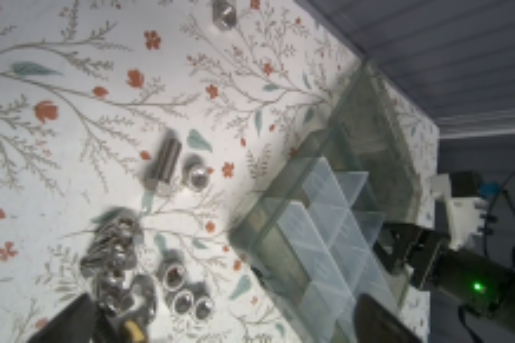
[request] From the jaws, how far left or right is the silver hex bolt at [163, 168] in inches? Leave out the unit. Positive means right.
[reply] -2.0
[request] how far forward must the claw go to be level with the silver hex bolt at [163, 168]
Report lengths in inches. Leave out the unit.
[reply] 5.7
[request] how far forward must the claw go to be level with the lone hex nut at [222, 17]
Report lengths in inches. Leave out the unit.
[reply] 10.0
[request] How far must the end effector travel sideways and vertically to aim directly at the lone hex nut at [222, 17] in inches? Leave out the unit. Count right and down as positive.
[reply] +0.1, -3.6
